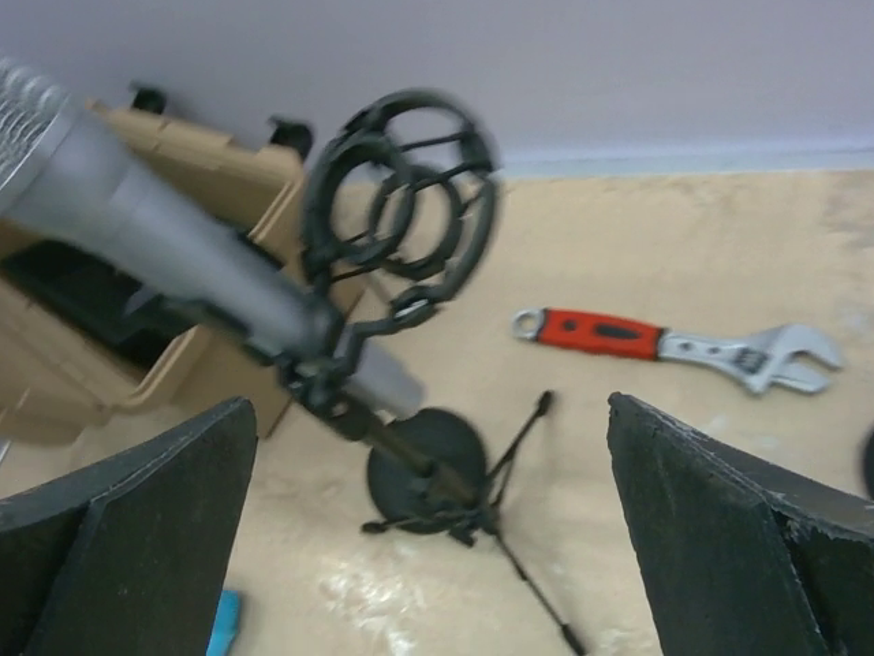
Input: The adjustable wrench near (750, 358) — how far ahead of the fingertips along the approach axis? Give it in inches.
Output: 8.5 in.
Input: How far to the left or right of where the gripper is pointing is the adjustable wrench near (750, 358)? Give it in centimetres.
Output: 24.5 cm to the right.
